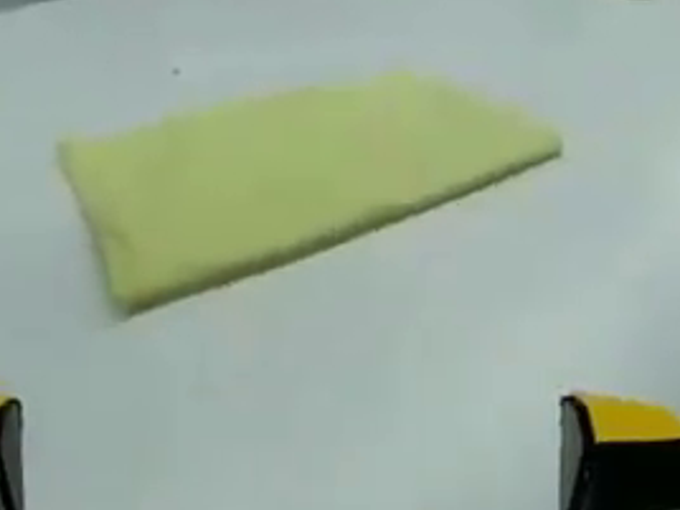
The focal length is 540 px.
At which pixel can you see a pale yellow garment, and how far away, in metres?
(308, 176), 0.374 metres

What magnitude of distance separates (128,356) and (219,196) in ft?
0.454

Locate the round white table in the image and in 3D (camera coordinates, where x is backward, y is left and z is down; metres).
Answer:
(244,417), at (-0.223, 0.040, 0.071)

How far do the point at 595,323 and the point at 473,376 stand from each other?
8.2cm

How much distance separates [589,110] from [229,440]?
0.484 meters

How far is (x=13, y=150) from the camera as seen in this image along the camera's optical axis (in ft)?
1.286

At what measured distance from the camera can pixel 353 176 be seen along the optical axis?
1.234 ft

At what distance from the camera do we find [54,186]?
13.92 inches

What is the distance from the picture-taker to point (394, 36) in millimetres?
684

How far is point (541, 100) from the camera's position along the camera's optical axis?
0.525 m

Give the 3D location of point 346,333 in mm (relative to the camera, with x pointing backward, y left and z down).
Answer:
(-266, -3, 39)

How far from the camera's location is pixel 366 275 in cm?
30.2

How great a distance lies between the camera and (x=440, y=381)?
24.4 centimetres

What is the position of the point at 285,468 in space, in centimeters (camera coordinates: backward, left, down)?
(-20.5, 2.0, 8.7)

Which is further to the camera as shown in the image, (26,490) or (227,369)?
(227,369)

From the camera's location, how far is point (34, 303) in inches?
10.31

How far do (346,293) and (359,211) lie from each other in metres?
0.070

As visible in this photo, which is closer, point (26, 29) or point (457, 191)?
point (457, 191)

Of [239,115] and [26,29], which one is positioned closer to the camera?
[239,115]
